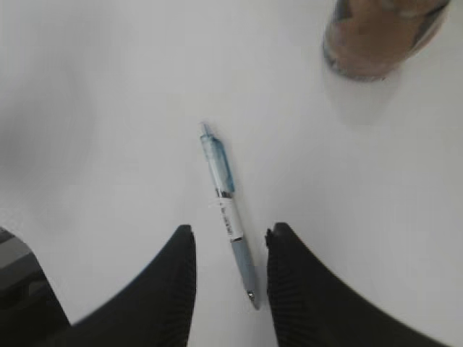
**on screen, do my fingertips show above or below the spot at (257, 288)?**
above

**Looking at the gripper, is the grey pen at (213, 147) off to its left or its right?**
left

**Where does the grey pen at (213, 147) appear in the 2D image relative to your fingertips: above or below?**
above

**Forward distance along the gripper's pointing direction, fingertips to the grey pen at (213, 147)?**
15 cm

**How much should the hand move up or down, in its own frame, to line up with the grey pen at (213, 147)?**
3 cm down

